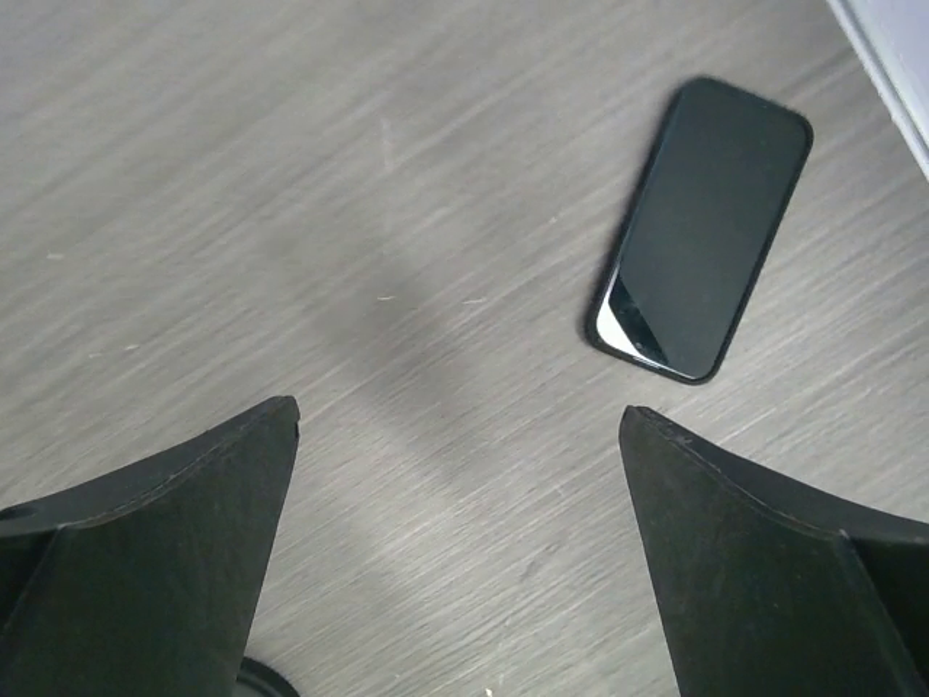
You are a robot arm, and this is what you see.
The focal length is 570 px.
Please find the distance between the phone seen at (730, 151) and the gripper's fingertips. -> Approx. 23 cm
